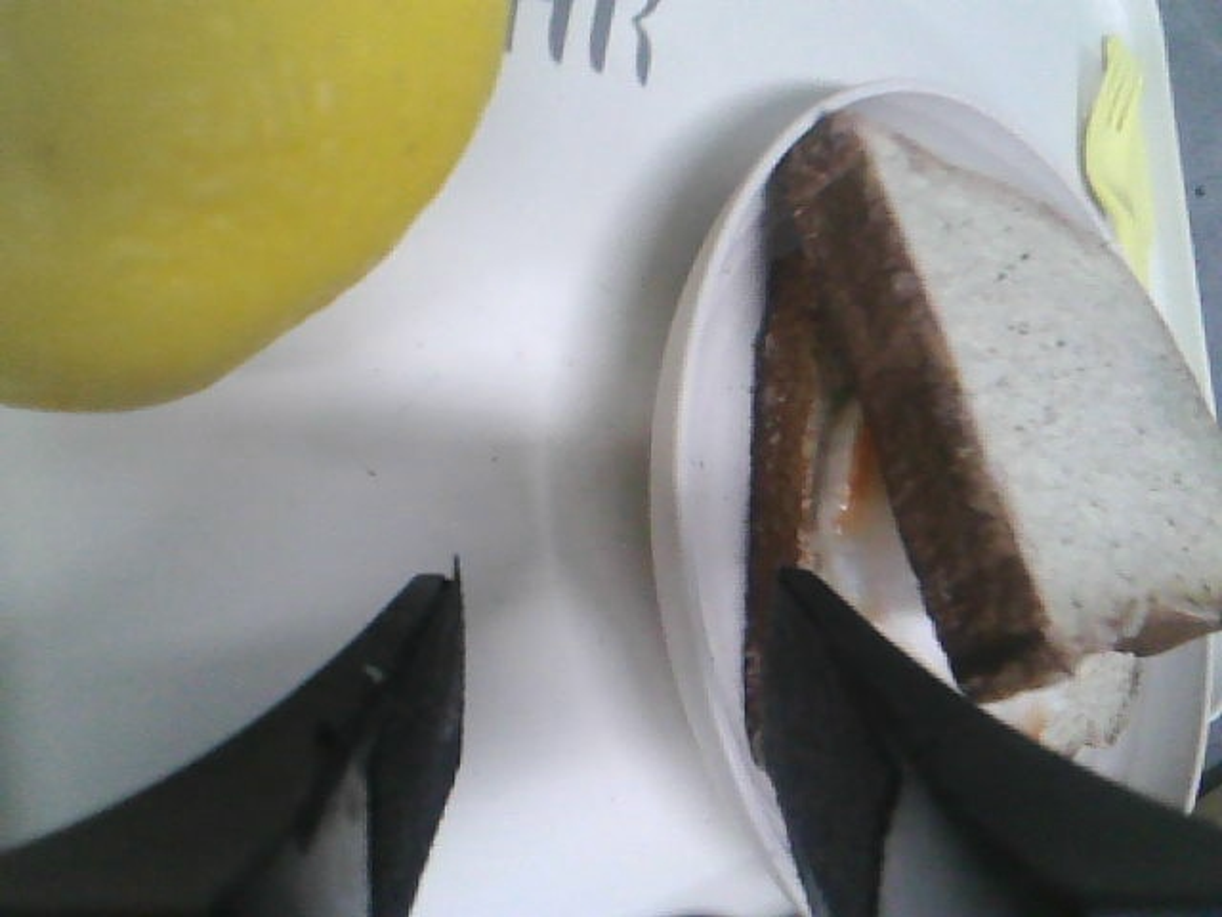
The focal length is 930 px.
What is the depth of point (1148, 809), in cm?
6.8
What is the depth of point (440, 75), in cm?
10.0
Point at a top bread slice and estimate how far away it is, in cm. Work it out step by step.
Pixel: (1045, 434)
Endpoints: (936, 158), (1121, 647)
Size in the image = sqrt((1121 - 936)^2 + (647 - 158)^2) = 523 px
Real size ≈ 9.9 cm
Distance = focal length * real size / size in the image = 930 * 9.9 / 523 = 17.6 cm
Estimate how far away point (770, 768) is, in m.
0.115
